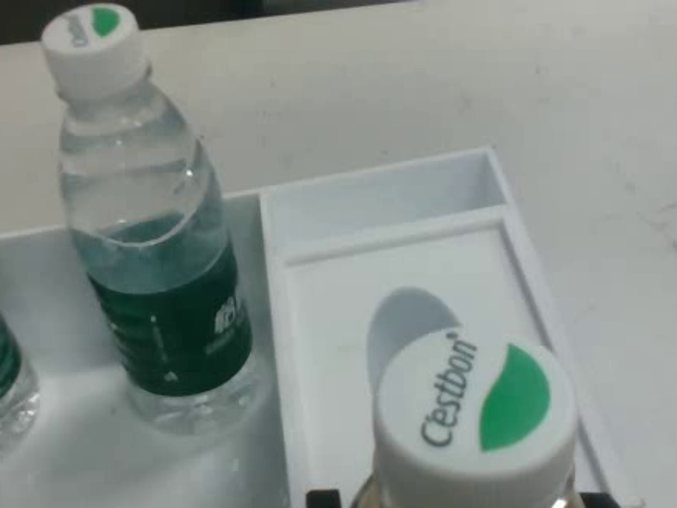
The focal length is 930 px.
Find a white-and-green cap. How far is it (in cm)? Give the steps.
Pixel: (94, 47)
Edges: (50, 66), (141, 35)
Apparent size = sqrt((141 - 50)^2 + (66 - 35)^2) = 96 px
Physical size: about 3.1 cm
Depth = focal length * physical size / apparent size = 930 * 3.1 / 96 = 30.0 cm
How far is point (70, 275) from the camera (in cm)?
43.6
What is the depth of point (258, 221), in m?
0.418
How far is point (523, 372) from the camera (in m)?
0.146
